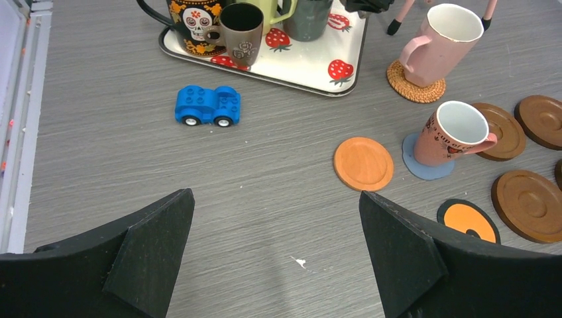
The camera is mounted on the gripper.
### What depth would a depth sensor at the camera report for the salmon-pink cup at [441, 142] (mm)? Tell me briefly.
The salmon-pink cup at [441, 142] sits about 370 mm away.

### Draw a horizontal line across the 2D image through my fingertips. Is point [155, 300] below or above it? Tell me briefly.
Point [155, 300] appears below the fingertips in the 2D image.

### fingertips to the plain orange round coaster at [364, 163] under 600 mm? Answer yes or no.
yes

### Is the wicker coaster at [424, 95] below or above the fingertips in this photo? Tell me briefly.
In the photo, the wicker coaster at [424, 95] is above the fingertips.

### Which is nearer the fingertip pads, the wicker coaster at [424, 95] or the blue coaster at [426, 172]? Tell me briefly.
It would be the blue coaster.

